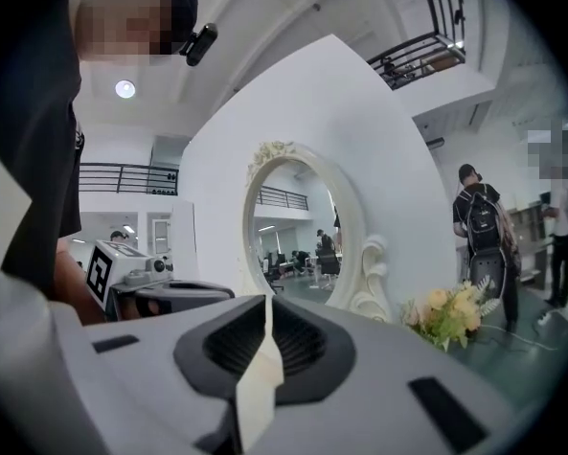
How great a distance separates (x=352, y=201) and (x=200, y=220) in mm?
1482

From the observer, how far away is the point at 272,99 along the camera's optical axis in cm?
57.5

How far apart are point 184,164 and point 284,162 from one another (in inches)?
124.20

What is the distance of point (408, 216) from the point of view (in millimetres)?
273

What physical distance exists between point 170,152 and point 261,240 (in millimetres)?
5235

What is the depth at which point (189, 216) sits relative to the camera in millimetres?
1618

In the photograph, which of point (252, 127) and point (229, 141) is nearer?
point (252, 127)

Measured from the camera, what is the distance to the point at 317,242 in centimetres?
46.1

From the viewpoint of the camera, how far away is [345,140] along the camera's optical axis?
361mm

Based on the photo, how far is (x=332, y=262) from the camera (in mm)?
409

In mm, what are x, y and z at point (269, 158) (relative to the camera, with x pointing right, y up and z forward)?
(-53, 265, 522)

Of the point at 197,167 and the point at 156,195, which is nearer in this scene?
the point at 197,167

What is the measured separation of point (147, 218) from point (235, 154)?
3.257m

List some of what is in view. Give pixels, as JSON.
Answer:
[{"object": "flowers", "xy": [445, 311]}]

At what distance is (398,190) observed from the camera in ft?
0.937

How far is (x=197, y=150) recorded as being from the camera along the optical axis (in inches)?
64.91

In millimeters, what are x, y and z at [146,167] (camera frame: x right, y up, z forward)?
(-3487, 1539, 2613)

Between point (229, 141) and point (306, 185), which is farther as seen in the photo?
point (229, 141)
